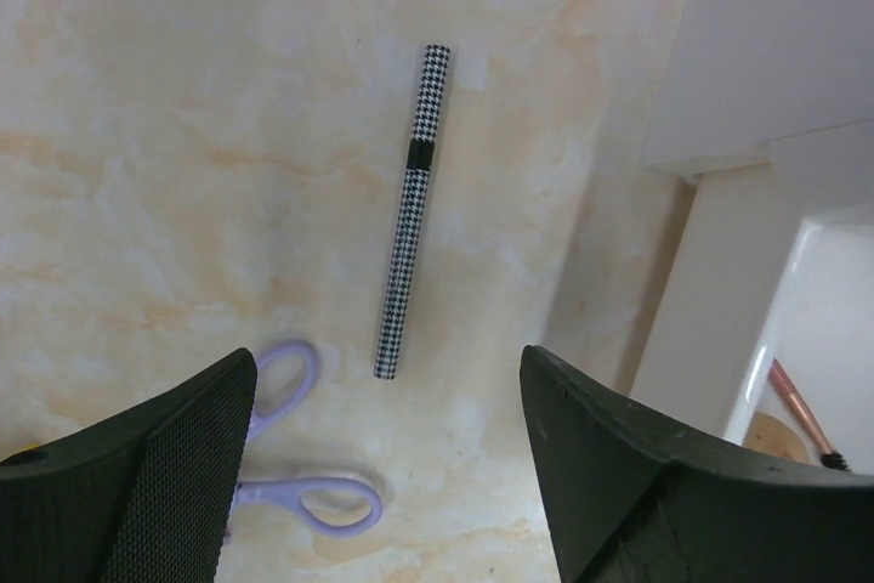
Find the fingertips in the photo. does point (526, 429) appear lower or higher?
lower
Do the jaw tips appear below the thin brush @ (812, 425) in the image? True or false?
false
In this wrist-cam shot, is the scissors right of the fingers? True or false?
false
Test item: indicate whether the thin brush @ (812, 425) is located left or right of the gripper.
right
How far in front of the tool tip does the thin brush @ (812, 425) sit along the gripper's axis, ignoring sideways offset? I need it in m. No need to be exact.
about 0.01 meters
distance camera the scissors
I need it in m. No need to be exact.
about 0.23 meters
